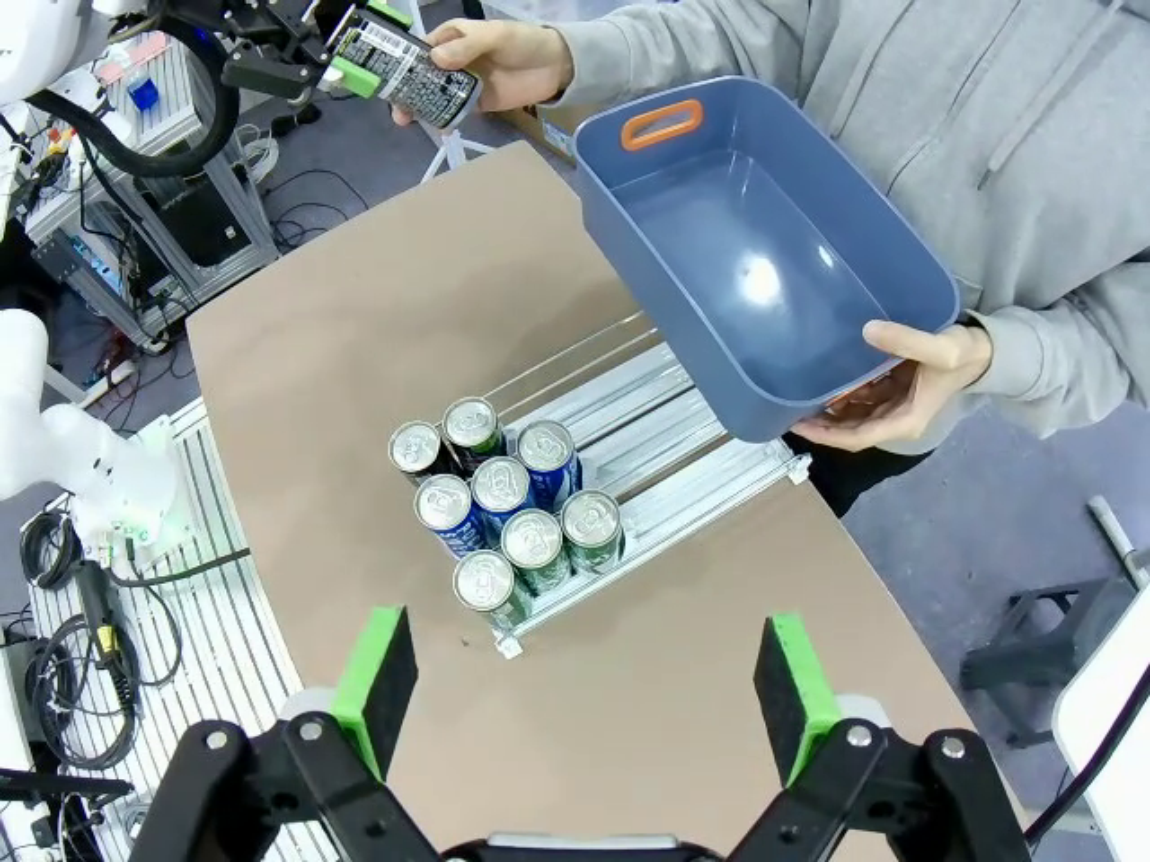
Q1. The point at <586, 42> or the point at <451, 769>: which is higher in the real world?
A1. The point at <586, 42>

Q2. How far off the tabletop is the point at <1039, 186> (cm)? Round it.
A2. 38cm

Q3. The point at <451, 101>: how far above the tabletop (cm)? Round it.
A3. 39cm

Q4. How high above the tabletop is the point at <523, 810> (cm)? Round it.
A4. 0cm

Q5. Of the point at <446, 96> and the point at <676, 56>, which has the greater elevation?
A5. The point at <446, 96>

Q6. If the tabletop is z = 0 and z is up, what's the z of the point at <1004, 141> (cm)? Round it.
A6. 39cm

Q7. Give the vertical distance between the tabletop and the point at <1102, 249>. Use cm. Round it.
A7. 36cm

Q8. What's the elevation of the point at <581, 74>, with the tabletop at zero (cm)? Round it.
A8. 35cm

